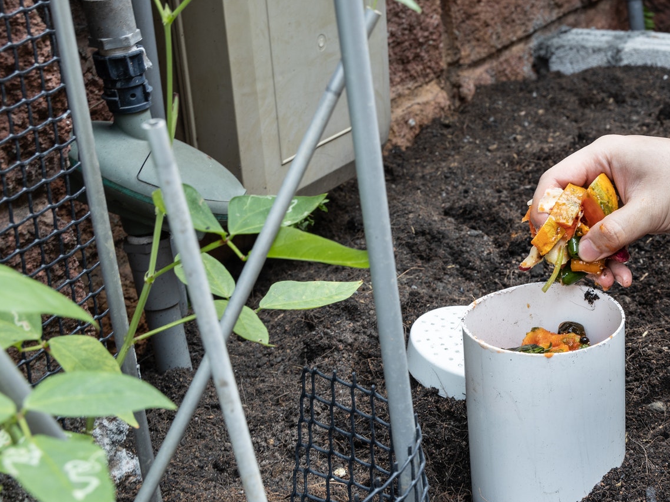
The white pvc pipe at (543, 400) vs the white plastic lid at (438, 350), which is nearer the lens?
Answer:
white pvc pipe
